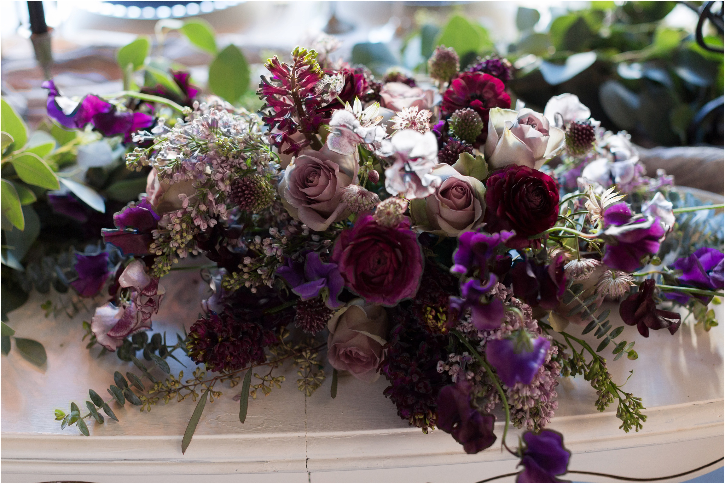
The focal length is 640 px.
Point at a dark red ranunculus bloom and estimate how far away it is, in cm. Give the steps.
Position in the image: (520, 203)
Edges: (515, 165), (528, 246)
Size in the image = sqrt((528 - 515)**2 + (246 - 165)**2) = 82 px
Physical size ~ 5.2 cm
Depth = focal length * physical size / size in the image = 640 * 5.2 / 82 = 40.6 cm
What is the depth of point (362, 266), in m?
0.39
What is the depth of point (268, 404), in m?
0.47
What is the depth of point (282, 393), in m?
0.48
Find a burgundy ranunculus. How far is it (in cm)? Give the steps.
Position in the image: (379, 260)
Edges: (341, 232), (417, 289)
Size in the image = sqrt((417 - 341)**2 + (289 - 232)**2) = 95 px
Physical size ~ 5.7 cm
Depth = focal length * physical size / size in the image = 640 * 5.7 / 95 = 38.4 cm
